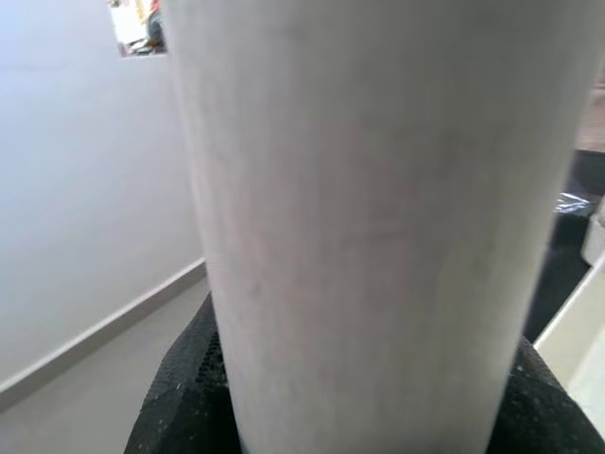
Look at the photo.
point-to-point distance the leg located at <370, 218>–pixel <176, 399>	4.2 centimeters
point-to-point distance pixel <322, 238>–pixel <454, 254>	1.7 centimeters
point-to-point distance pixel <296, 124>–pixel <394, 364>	3.7 centimeters
